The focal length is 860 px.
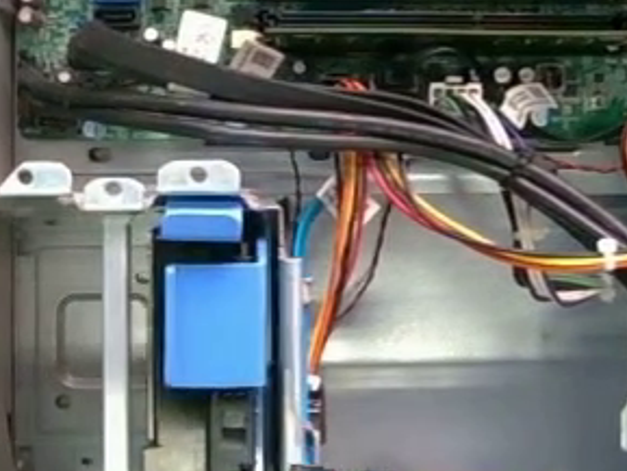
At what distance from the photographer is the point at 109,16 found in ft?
1.01

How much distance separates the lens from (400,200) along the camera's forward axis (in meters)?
0.26

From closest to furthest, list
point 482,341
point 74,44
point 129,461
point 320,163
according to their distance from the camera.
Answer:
1. point 129,461
2. point 74,44
3. point 320,163
4. point 482,341

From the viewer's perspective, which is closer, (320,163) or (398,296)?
(320,163)

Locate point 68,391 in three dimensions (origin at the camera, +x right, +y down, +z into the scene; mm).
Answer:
(-94, 60, 334)

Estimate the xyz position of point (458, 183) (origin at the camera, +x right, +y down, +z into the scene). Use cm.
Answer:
(5.8, -2.1, 34.2)

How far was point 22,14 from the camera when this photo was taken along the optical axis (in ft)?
0.99

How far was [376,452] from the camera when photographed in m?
0.35

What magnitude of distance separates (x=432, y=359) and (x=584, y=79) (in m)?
0.12

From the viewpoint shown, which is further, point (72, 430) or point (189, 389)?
point (72, 430)

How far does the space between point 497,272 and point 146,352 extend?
0.634 ft

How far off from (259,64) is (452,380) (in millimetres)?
157

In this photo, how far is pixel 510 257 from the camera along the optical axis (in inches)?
9.89

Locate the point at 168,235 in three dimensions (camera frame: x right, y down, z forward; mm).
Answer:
(-30, 0, 177)

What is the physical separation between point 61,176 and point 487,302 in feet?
0.70

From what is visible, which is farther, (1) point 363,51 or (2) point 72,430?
(2) point 72,430

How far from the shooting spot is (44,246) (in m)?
0.33

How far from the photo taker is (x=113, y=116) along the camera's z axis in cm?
25.7

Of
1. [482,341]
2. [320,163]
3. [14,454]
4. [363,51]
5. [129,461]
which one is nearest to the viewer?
[129,461]

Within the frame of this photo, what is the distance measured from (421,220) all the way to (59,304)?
0.15m

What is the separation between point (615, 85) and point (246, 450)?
0.22 metres

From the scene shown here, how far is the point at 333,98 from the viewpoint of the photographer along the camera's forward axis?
25.5 cm

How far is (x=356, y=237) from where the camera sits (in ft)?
0.90
